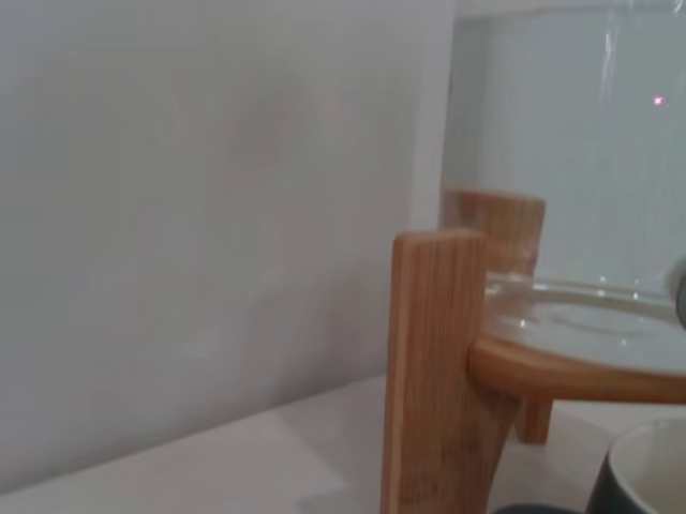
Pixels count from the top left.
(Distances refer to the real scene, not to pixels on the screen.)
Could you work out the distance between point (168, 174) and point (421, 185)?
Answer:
It comes to 20.0 cm.
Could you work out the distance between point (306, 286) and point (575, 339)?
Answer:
It comes to 20.9 cm.
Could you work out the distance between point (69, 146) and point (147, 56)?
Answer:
It comes to 5.8 cm.
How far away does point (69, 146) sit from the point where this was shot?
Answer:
30.8 cm, roughly.
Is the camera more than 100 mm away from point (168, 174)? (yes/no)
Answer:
Yes
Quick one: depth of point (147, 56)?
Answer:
Roughly 32.0 cm from the viewpoint.
